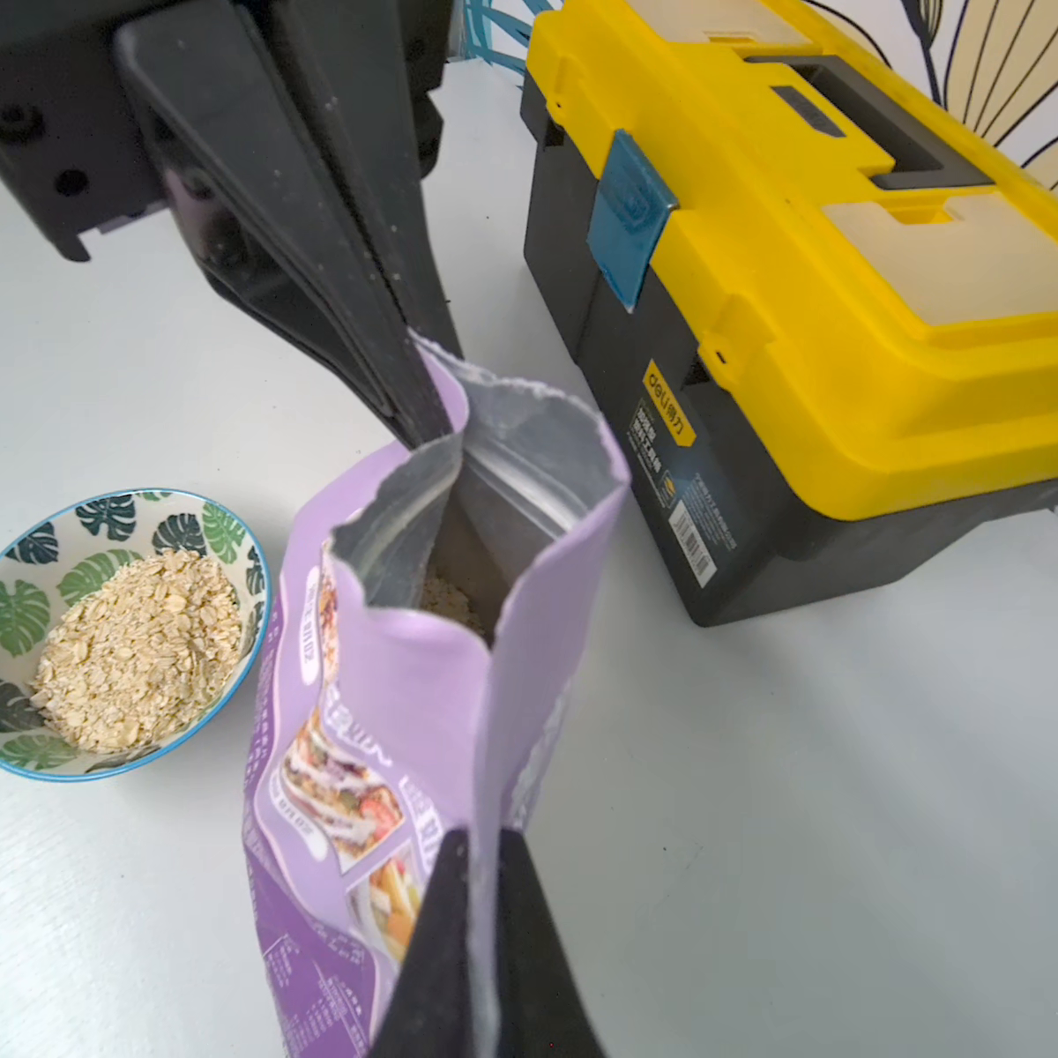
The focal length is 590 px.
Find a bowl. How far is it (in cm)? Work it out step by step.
Pixel: (108, 531)
Edges: (35, 525), (180, 743)
Size in pixels = √((180 - 35)² + (743 - 525)²) = 262 px
Physical size ≈ 11.4 cm
Depth = focal length × physical size / size in pixels = 590 × 11.4 / 262 = 25.7 cm
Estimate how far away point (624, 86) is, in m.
0.307
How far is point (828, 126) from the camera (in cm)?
27.7
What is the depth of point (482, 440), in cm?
11.5
